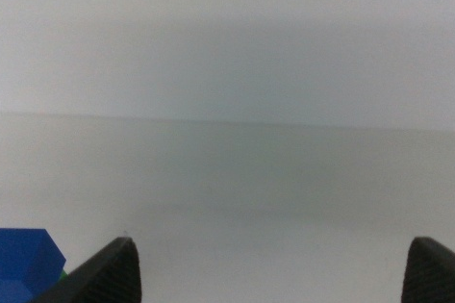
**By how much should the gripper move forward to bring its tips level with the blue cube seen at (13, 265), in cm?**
18.6 cm

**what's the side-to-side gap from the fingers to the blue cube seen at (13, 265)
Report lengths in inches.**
Left by 7.5 in

